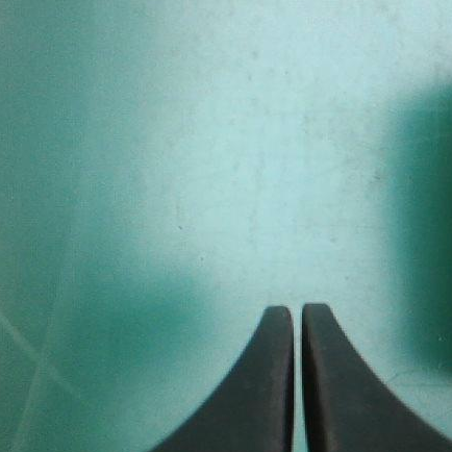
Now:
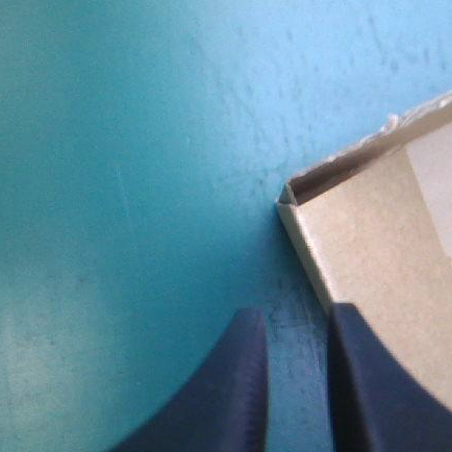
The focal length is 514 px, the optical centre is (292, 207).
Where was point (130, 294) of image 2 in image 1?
[401, 216]
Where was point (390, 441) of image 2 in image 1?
on the gripper
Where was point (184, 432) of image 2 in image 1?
on the gripper
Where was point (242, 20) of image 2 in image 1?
out of view
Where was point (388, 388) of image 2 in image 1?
on the gripper
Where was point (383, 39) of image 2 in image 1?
out of view
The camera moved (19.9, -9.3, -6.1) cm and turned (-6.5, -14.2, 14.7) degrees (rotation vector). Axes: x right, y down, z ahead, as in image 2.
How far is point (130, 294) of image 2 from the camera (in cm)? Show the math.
Match in image 1: (401, 216)
Lens distortion: small
With the camera's turn undone = (401, 216) rotated by (6.5, 14.2, -14.7) degrees = (535, 108)
Disparity in x = 535 − 130 = 405 px
Pixels from centre = 535 − 292 = 243 px
Depth = (focal length × move right − pixels from centre × move ahead) ÷ disparity = (514 × 19.9 − 243 × (-6.1)) ÷ 405 = (10228.6 − (-1482.3)) ÷ 405 = 11710.9 ÷ 405 = 28.9 cm
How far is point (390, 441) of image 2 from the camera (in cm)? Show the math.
Match in image 1: it moves with the camera, so can't triangulate
Depth ≈ 6.7 cm
